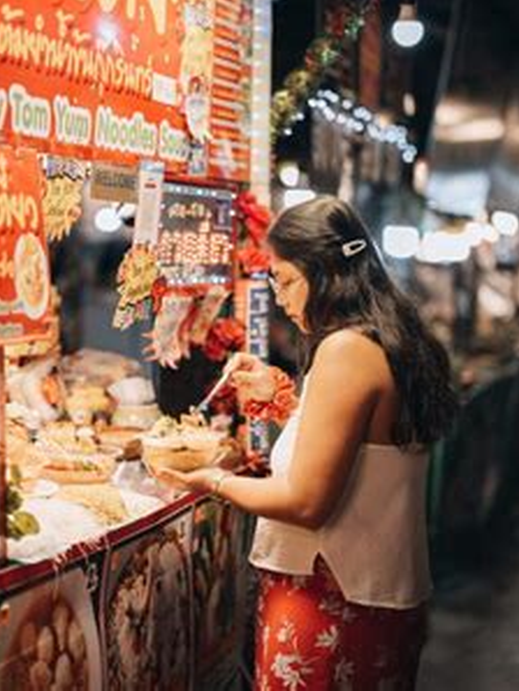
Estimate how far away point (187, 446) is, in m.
4.31
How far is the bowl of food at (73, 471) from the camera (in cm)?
455.9
